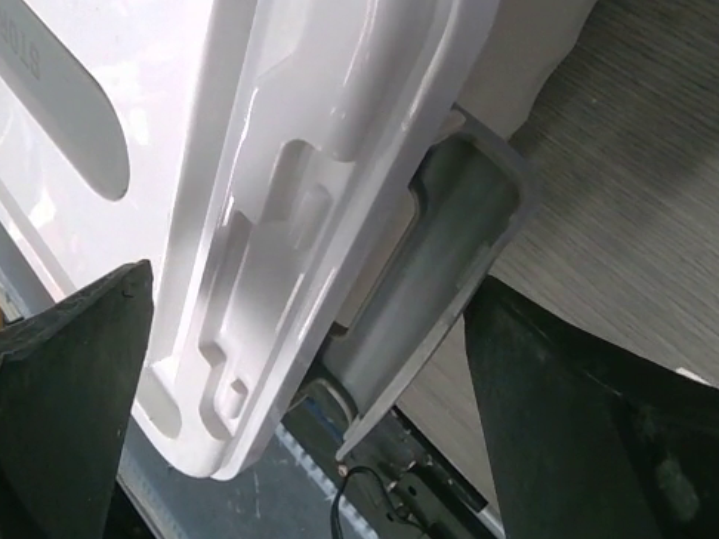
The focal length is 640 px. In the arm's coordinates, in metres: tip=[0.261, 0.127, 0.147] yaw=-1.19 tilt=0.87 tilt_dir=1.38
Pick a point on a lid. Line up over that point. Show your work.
Lid: pixel (182, 25)
Spot straight below the gripper: (305, 281)
Error right in the image ≈ -0.014 m
Error up in the image ≈ 0.058 m
Image right, in the arm's axes = (cos(yaw), sin(yaw)) = (cos(-1.19), sin(-1.19)) = (0.372, -0.928)
Image up, in the arm's axes = (-sin(yaw), cos(yaw)) = (0.928, 0.372)
Move = error right * image right + error up * image up = -0.014 * (0.372, -0.928) + 0.058 * (0.928, 0.372) = (0.049, 0.035) m
New position = tip + move = (0.261, 0.127) + (0.049, 0.035) = (0.310, 0.162) m
Distance to move = sqrt(0.049^2 + 0.035^2) = 0.060 m
Lined up to begin with (within 0.02 m)? 0.060 >= 0.02, so no
